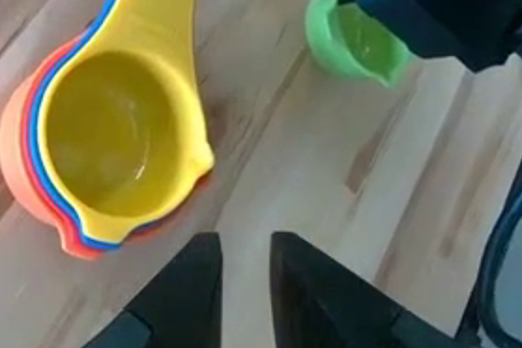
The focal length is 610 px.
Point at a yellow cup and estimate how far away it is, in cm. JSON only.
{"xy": [124, 135], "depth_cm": 28.2}
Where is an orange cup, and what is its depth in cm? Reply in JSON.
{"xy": [21, 161], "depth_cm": 23.1}
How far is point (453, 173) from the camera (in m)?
0.450
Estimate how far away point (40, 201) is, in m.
0.234
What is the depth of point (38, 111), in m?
0.225
